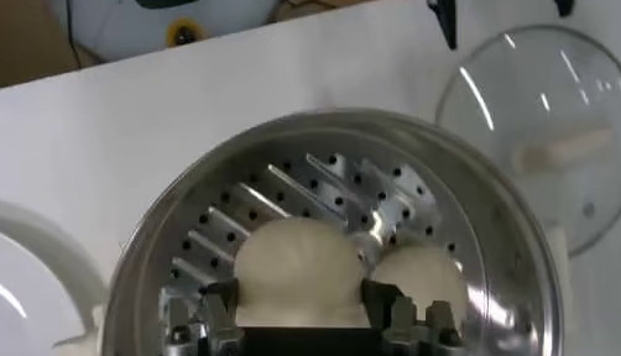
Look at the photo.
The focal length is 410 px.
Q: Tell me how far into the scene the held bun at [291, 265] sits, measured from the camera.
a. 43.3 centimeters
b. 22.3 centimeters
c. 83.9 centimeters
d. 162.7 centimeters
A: b
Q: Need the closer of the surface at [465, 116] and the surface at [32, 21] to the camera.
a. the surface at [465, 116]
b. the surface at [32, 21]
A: a
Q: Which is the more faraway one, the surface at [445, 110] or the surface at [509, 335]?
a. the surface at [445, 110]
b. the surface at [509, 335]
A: a
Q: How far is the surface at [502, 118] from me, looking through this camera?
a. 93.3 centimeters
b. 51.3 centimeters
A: b
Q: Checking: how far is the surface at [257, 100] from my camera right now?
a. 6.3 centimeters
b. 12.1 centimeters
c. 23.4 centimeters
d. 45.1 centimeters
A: d
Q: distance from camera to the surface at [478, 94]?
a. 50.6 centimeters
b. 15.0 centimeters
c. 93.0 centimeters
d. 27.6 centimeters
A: a
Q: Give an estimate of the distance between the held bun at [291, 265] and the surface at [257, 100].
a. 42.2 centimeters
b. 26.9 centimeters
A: b
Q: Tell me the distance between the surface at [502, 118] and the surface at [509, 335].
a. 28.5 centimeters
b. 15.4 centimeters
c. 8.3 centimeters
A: a
